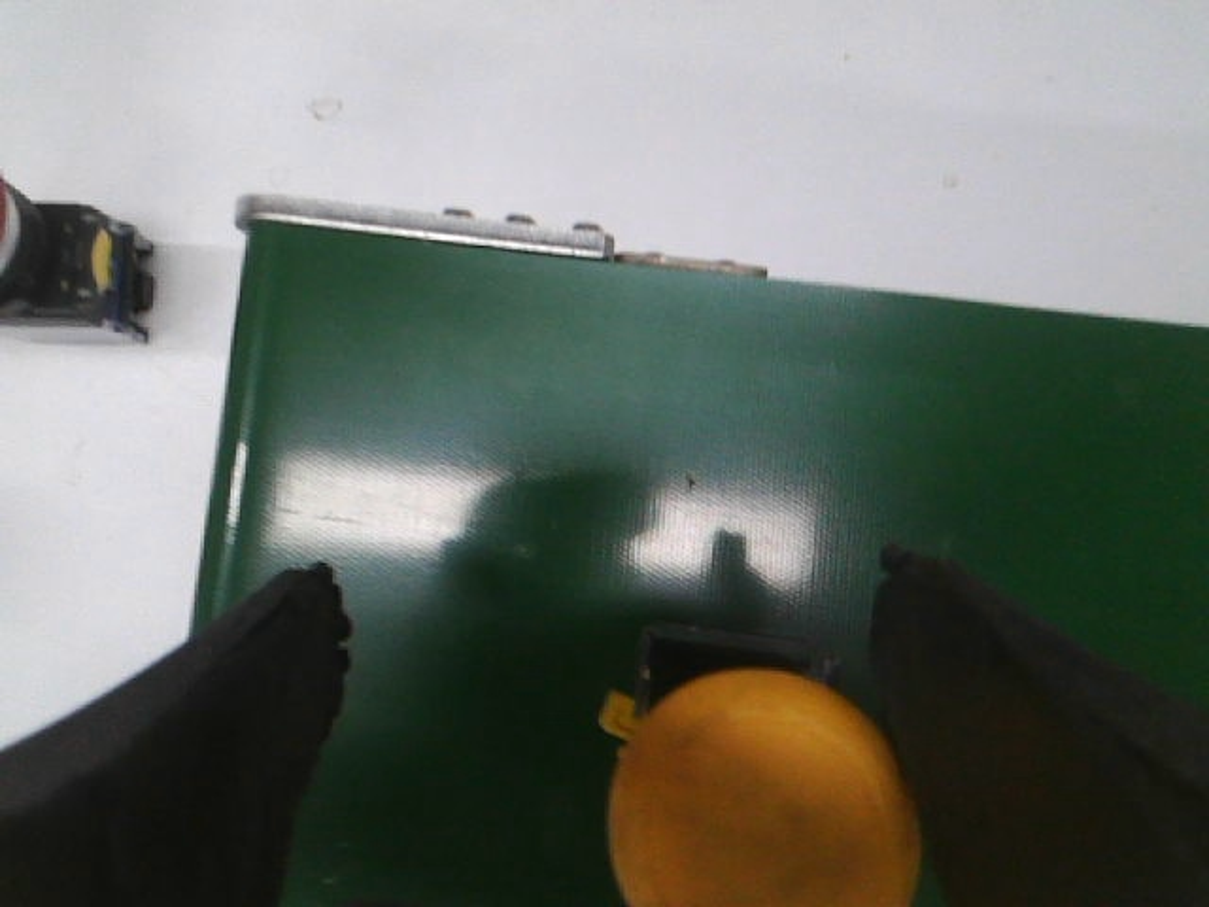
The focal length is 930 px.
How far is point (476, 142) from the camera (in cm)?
27.3
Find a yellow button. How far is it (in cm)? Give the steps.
Location: (764, 790)
Endpoints: (611, 787), (903, 787)
Size in pixels = 903 - 611 = 292 px
Physical size ≈ 3.6 cm
Depth = focal length * physical size / size in pixels = 930 * 3.6 / 292 = 11.5 cm
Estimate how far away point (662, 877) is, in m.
0.11
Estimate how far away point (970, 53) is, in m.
0.28
